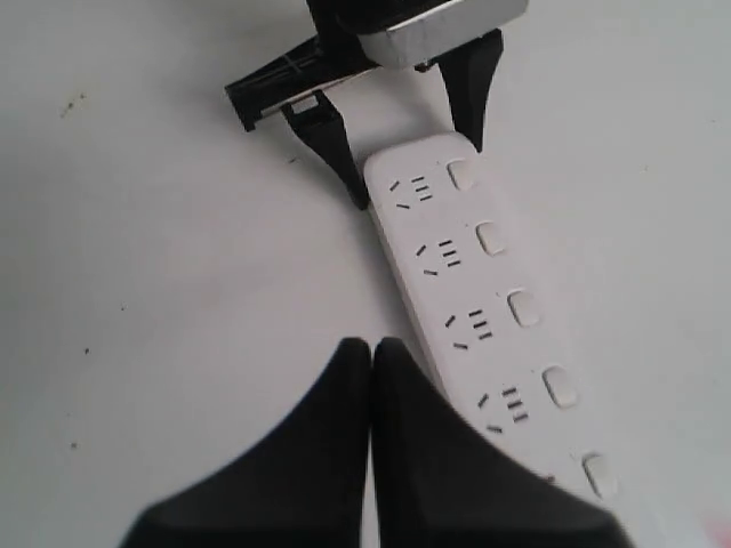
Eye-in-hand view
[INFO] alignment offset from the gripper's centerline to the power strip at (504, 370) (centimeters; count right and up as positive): 7, -9
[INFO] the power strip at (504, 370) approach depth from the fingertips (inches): 6
